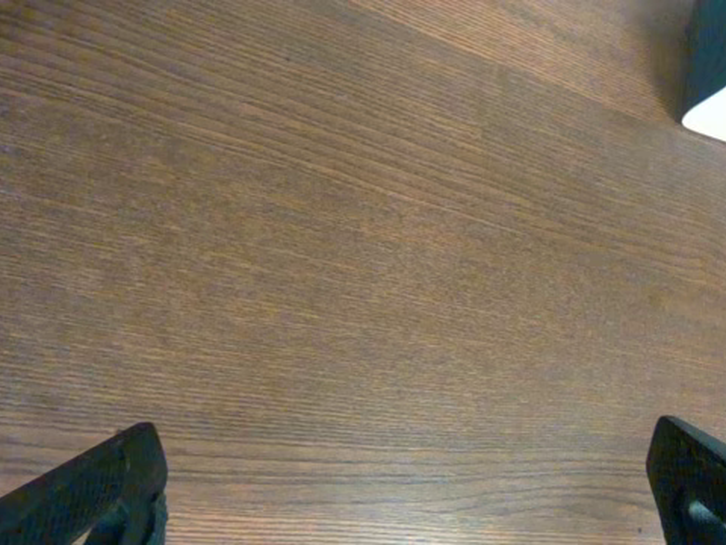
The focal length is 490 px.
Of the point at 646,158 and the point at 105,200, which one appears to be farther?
the point at 646,158

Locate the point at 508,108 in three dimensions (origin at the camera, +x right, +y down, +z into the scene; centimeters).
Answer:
(9.3, -10.5, 30.6)

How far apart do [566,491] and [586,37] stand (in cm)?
30.3

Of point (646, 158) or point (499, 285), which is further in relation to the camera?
point (646, 158)

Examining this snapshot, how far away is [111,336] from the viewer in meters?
0.241

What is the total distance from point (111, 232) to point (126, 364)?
63 millimetres

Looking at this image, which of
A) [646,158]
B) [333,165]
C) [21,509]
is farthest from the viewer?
[646,158]

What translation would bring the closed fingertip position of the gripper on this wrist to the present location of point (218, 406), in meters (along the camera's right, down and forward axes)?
(-0.079, 0.032, 0.155)

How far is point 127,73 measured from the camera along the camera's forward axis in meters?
0.252

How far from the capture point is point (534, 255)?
0.302 m

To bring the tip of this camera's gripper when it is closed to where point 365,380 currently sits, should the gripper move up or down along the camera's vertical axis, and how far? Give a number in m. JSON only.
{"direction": "down", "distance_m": 0.025}

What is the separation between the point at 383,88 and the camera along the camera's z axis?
0.936ft

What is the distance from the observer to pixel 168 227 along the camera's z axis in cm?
25.1

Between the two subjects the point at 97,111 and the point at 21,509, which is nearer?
the point at 21,509

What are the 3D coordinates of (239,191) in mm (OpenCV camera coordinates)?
(-63, -42, 260)

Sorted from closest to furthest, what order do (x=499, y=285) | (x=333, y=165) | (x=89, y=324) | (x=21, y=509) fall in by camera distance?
(x=21, y=509)
(x=89, y=324)
(x=333, y=165)
(x=499, y=285)

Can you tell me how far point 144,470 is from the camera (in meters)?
0.092

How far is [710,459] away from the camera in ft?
0.239

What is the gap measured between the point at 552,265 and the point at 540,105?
106mm

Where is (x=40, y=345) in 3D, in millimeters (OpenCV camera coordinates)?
(-144, 33, 233)

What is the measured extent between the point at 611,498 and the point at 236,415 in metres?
0.241

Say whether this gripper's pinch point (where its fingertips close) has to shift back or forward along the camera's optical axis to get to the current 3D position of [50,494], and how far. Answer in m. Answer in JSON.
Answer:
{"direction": "back", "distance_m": 0.024}

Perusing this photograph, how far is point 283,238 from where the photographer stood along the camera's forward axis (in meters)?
0.264

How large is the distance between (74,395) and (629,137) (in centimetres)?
36.6

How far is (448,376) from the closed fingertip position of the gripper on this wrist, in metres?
0.192

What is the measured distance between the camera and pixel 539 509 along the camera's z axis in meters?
0.289

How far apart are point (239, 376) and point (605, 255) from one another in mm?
241
